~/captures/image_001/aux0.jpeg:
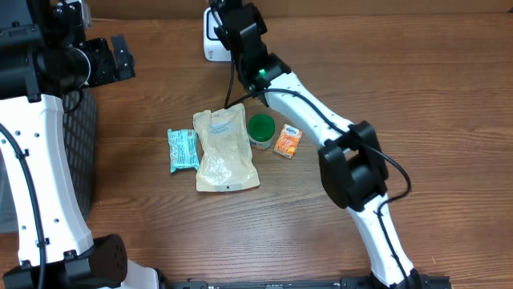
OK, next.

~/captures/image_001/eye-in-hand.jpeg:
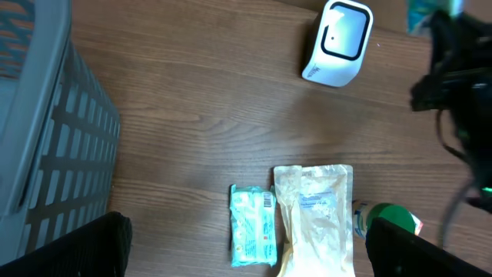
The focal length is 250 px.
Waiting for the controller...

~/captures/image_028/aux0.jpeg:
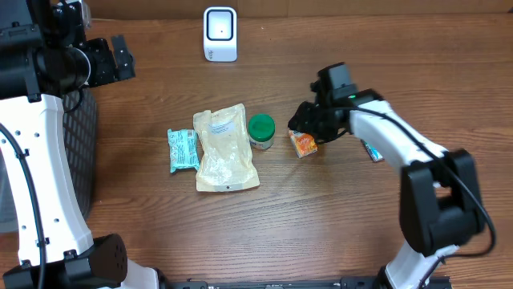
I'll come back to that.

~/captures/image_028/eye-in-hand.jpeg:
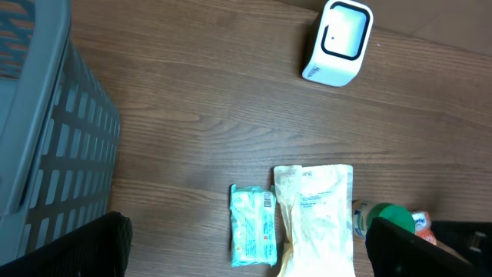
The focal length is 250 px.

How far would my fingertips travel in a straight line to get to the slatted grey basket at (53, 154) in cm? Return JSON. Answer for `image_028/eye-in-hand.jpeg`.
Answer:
{"answer_cm": 16.6}
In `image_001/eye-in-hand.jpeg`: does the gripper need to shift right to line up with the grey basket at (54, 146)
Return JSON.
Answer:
{"answer": false}
